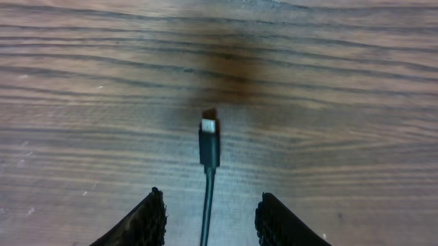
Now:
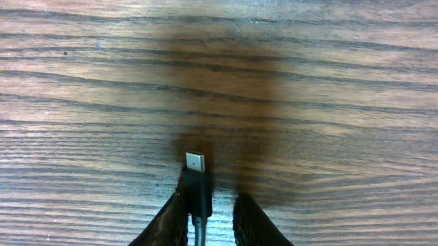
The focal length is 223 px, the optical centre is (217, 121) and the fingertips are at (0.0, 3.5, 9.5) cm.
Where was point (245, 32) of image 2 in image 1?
[251, 30]
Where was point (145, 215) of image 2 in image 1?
[170, 168]
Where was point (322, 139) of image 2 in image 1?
[305, 112]
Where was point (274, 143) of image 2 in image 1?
[270, 113]
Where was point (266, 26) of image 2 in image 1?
[266, 26]
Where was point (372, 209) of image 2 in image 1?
[341, 166]
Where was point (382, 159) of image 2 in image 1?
[349, 128]
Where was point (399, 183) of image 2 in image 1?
[361, 146]
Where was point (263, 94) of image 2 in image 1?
[263, 77]
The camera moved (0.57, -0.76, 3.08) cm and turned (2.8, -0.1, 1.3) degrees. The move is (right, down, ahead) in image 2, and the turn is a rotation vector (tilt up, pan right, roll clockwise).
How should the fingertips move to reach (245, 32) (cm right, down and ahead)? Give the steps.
Match in image 1: (251, 30)
Lens distortion: small
With the camera's turn undone = (251, 30) rotated by (-2.8, 0.1, -1.3) degrees = (249, 42)
Parallax in y = 42 - 32 = 10 px
Pixels from centre = 42 - 121 = -79 px
Depth = (focal length * move down - pixels from centre * move ahead) / parallax = (223 * (-0.76) - (-79) * 3.08) / 10 = (-169.48 - (-243.32)) / 10 = 73.84 / 10 = 7.4 cm
Right of the camera = (x - centre x) * depth / focal length = (245 - 217) * 7.4 / 223 = 0.9 cm
Down from the camera = (y - centre y) * depth / focal length = (32 - 121) * 7.4 / 223 = -3.0 cm
Offset = (right, down, depth) - fingertips = (0.9, -3.0, 7.4) - (0.0, 3.5, 9.5) = (0.9, -6.5, -2.1) cm
Between the fingers? no
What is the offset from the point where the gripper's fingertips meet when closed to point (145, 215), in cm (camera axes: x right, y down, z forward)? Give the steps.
Match in image 1: (170, 168)
Lens distortion: small
With the camera's turn undone = (170, 168) rotated by (-2.8, 0.1, -1.3) degrees = (171, 181)
Parallax in y = 181 - 215 = -34 px
Pixels from centre = 181 - 121 = 60 px
Depth = (focal length * move down - pixels from centre * move ahead) / parallax = (223 * (-0.76) - 60 * 3.08) / (-34) = (-169.48 - 184.8) / (-34) = -354.28 / (-34) = 10.4 cm
Right of the camera = (x - centre x) * depth / focal length = (145 - 217) * 10.4 / 223 = -3.4 cm
Down from the camera = (y - centre y) * depth / focal length = (215 - 121) * 10.4 / 223 = 4.4 cm
Offset = (right, down, depth) - fingertips = (-3.4, 4.4, 10.4) - (0.0, 3.5, 9.5) = (-3.4, 0.9, 0.9) cm
Between the fingers? maybe
